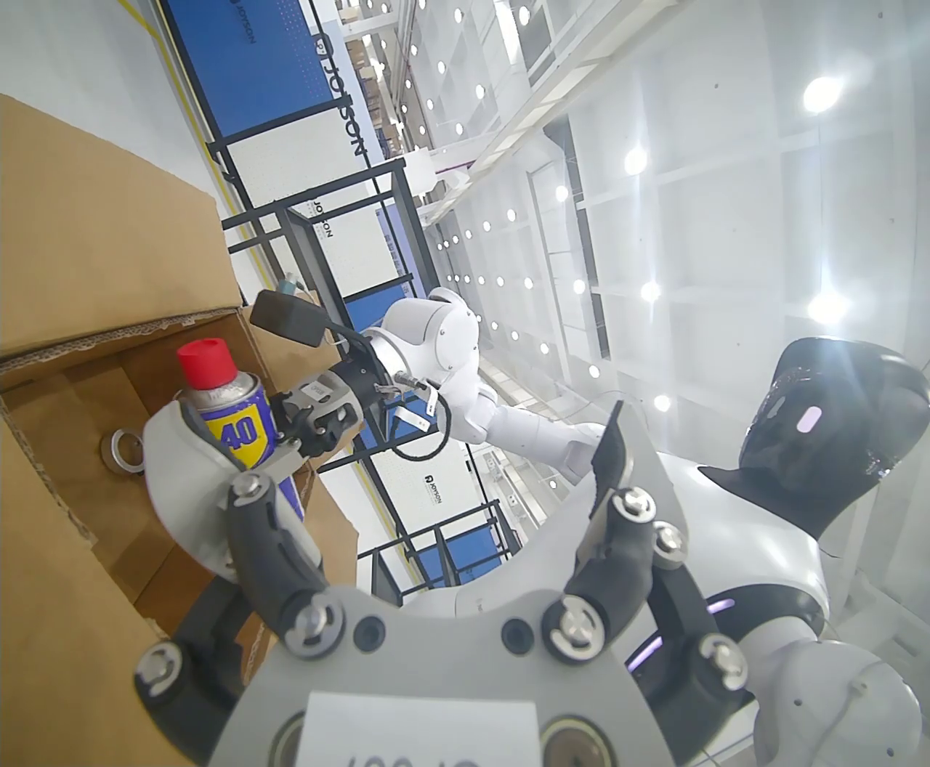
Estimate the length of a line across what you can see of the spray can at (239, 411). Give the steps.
Real span ≈ 10.6 cm
Opposite edges: (188, 342), (271, 454)
Span in pixels = √((271 - 188)² + (454 - 342)²) = 139 px
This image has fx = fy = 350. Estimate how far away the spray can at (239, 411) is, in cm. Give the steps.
Depth = focal length · real span / span in pixels = 350 · 10.6 / 139 = 26.7 cm
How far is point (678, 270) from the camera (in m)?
4.493
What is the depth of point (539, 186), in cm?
586.8
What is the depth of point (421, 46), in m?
5.945
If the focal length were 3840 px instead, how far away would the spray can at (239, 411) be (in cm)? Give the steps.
Depth = focal length · real span / span in pixels = 3840 · 10.6 / 139 = 292.8 cm
